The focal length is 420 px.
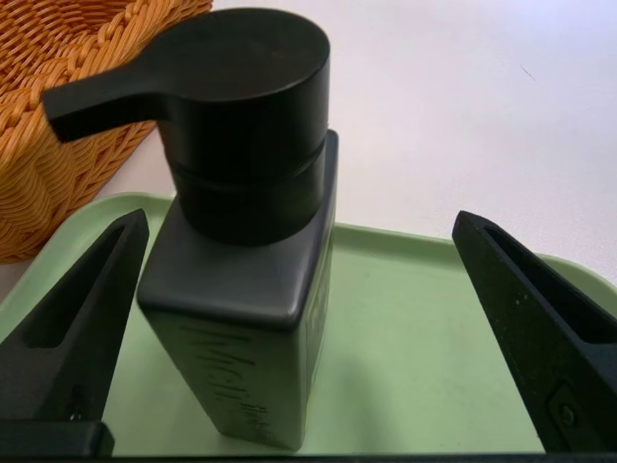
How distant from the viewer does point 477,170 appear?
9.84 inches

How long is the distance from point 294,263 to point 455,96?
0.26m

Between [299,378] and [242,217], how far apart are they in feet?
0.14

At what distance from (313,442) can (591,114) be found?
267 mm

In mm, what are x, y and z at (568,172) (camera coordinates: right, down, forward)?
(146, -34, 248)

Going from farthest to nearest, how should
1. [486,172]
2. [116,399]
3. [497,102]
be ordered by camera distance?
[497,102]
[486,172]
[116,399]

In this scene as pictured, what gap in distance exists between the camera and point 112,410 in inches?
6.27

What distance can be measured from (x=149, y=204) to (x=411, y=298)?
0.469ft

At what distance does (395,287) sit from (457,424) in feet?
0.20

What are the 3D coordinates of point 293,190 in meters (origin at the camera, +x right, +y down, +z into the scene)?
(-0.003, -0.007, 0.076)

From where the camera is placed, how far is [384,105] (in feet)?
0.96

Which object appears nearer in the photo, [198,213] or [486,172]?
[198,213]

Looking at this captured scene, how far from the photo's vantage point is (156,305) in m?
0.08

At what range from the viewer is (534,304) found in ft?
0.29

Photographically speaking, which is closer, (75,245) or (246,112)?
(246,112)

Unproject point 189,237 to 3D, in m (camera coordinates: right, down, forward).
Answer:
(-0.024, 0.001, 0.083)

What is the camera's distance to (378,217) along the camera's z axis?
22.8 centimetres

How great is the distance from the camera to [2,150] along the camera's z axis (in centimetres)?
13.3

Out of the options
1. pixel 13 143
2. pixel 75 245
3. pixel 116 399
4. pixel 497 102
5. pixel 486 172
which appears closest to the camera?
pixel 13 143

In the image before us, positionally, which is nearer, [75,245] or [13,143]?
[13,143]

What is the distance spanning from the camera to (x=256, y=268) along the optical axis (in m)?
0.08

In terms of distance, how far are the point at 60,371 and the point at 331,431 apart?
11.6cm

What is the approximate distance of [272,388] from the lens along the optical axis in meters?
0.10
